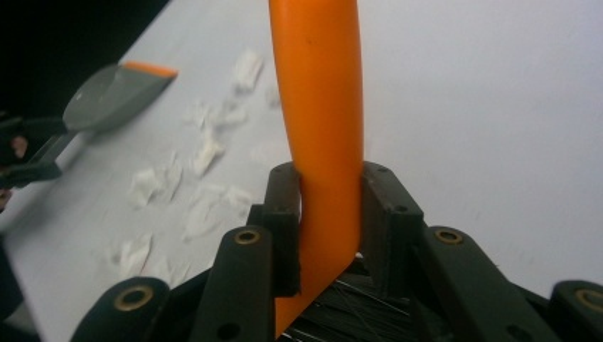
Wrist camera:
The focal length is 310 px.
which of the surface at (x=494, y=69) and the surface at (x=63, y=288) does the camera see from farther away The surface at (x=63, y=288)
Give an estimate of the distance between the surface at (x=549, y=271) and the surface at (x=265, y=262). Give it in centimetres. About 17.2cm
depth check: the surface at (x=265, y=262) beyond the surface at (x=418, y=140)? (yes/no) No
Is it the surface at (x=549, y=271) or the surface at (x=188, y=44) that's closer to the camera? The surface at (x=549, y=271)
